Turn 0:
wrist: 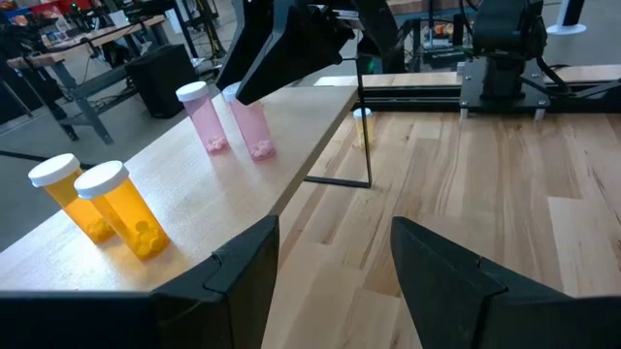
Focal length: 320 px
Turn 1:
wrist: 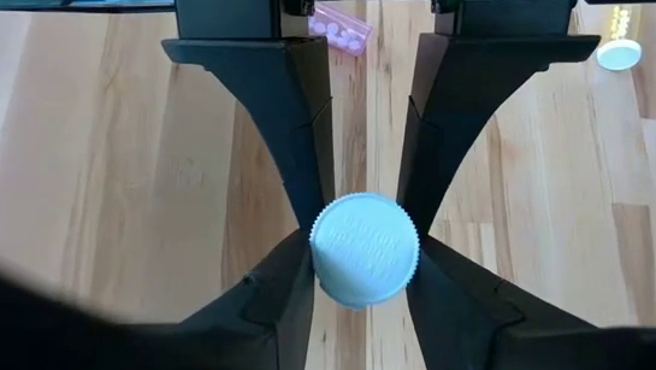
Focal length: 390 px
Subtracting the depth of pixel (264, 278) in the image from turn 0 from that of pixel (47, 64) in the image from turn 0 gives 8.3 ft.
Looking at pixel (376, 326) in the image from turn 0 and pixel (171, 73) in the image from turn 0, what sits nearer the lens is pixel (376, 326) in the image from turn 0.
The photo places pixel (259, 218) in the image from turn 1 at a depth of 0.8 ft.
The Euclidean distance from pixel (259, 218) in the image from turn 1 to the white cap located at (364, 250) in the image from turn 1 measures 0.5 ft.
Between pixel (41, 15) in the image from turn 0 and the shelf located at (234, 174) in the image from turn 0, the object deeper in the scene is pixel (41, 15) in the image from turn 0.
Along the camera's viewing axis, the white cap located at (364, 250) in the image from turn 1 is 0.3 ft out.
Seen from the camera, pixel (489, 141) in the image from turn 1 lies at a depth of 0.9 ft.
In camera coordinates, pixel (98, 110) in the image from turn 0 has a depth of 9.7 ft.
